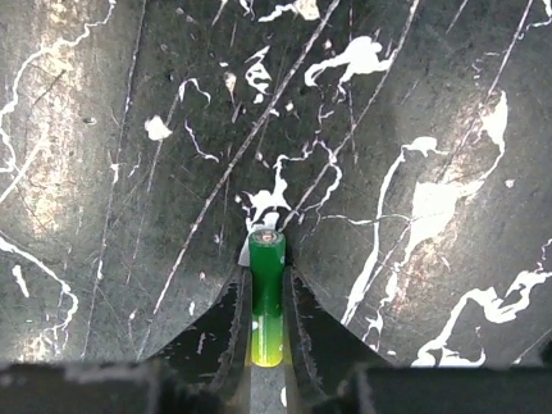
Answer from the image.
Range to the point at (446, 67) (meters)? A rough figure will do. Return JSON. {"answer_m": 0.13}
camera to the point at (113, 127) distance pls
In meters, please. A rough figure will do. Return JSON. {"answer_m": 0.13}
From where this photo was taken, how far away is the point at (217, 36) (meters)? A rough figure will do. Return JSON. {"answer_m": 0.12}
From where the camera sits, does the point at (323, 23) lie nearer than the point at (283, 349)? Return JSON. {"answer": true}
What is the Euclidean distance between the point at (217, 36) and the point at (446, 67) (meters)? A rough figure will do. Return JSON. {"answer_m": 0.06}
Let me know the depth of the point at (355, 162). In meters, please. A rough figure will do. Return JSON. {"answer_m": 0.14}
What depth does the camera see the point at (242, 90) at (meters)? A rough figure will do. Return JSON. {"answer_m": 0.13}
